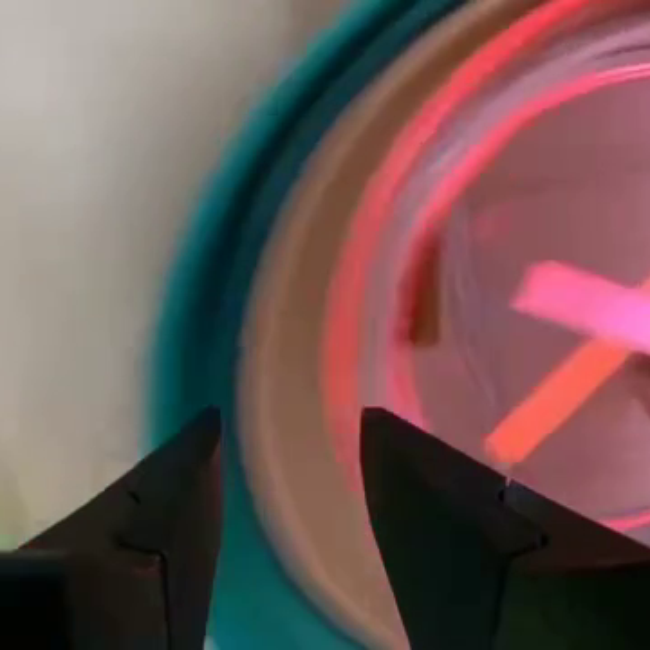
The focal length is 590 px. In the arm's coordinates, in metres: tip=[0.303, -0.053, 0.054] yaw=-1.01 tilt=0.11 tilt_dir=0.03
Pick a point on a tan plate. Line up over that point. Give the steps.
Tan plate: at (293, 309)
Spot straight below the gripper: (278, 351)
Offset right in the picture ≈ 0.004 m
Offset up in the picture ≈ 0.012 m
Picture right, in the arm's axes = (cos(yaw), sin(yaw)) = (cos(-1.01), sin(-1.01)) = (0.532, -0.847)
Picture up, in the arm's axes = (-sin(yaw), cos(yaw)) = (0.847, 0.532)
Move = offset right × picture right + offset up × picture up = 0.004 × (0.532, -0.847) + 0.012 × (0.847, 0.532) = (0.012, 0.003) m
Target = tip + move = (0.303, -0.053) + (0.012, 0.003) = (0.315, -0.050) m
Length of the move = √(0.012² + 0.003²) = 0.012 m
Lined up already (within 0.02 m)? 0.012 < 0.02, so yes
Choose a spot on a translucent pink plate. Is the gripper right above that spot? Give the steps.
Translucent pink plate: at (575, 199)
Spot straight below the gripper: (278, 351)
Offset right in the picture ≈ 0.076 m
Offset up in the picture ≈ 0.040 m
Picture right, in the arm's axes = (cos(yaw), sin(yaw)) = (cos(-1.01), sin(-1.01)) = (0.532, -0.847)
Picture up, in the arm's axes = (-sin(yaw), cos(yaw)) = (0.847, 0.532)
Move = offset right × picture right + offset up × picture up = 0.076 × (0.532, -0.847) + 0.040 × (0.847, 0.532) = (0.074, -0.043) m
Target = tip + move = (0.303, -0.053) + (0.074, -0.043) = (0.377, -0.096) m
Length of the move = √(0.074² + (-0.043)²) = 0.086 m
Lined up (within 0.02 m)? 0.086 ≥ 0.02, so no
